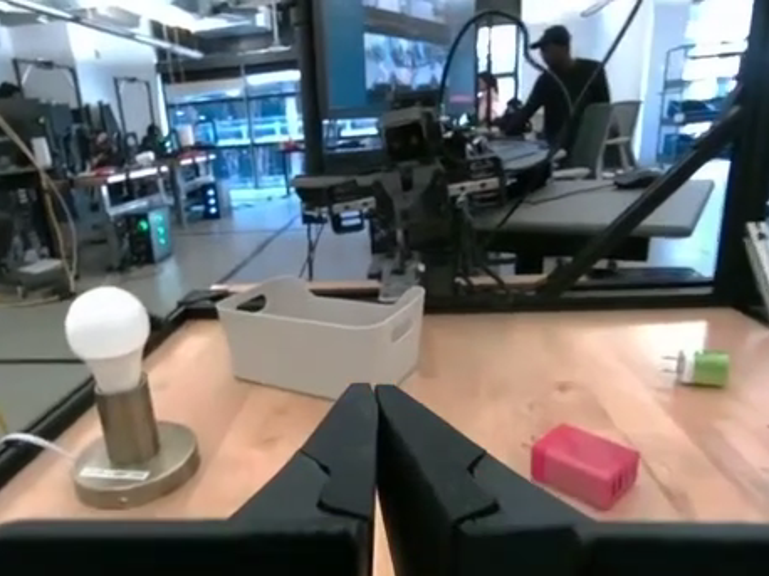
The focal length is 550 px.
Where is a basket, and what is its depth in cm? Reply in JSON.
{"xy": [313, 343], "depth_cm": 51.2}
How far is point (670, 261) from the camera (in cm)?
86.2
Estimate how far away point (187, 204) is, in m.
5.117
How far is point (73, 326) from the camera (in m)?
0.385
